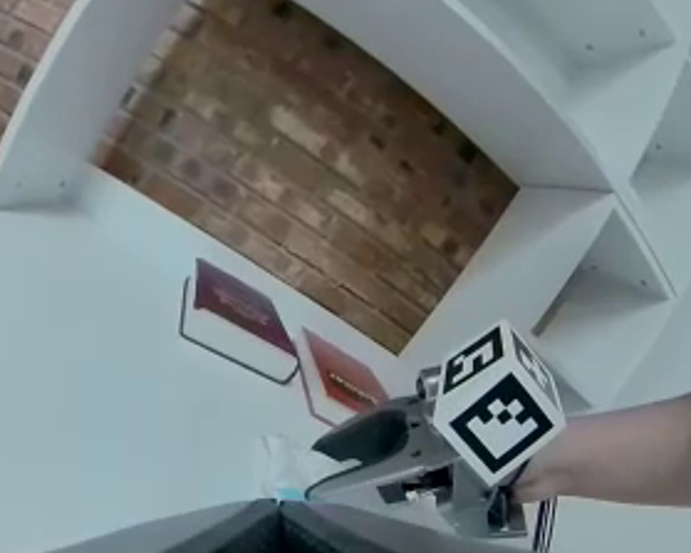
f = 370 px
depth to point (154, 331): 0.371 metres
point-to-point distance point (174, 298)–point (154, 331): 0.125 metres
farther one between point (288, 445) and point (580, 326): point (580, 326)
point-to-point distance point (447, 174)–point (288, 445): 0.645 metres
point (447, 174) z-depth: 0.778 metres
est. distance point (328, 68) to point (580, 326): 0.724 metres
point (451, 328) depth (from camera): 0.671 metres
